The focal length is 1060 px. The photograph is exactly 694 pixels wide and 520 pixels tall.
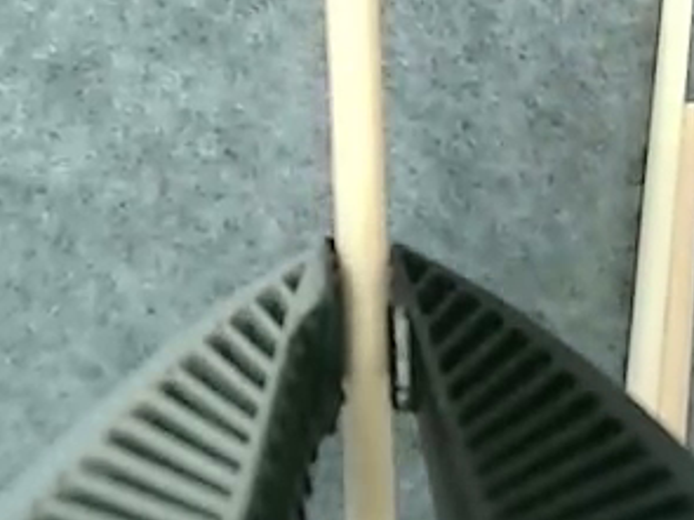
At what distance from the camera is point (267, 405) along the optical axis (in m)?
0.103

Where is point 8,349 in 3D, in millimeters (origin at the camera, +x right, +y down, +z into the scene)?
(-47, 12, 158)

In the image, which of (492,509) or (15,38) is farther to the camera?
(15,38)

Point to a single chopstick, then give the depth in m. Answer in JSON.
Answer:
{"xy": [344, 5], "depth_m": 0.123}

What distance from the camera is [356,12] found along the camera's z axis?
123 mm

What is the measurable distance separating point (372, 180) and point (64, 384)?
59mm

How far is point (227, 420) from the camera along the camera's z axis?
102mm

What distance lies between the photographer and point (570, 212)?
0.595ft

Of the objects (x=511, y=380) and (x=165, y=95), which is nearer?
(x=511, y=380)

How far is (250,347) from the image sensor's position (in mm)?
112

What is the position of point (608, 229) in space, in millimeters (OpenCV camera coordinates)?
(46, -5, 183)

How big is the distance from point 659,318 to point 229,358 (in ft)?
0.308

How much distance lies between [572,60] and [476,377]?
0.095m

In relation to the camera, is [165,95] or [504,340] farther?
[165,95]

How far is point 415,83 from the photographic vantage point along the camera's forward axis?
17.7cm

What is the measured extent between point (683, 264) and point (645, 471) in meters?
0.098

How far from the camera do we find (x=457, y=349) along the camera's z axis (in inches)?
4.41

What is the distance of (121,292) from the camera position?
0.532 ft
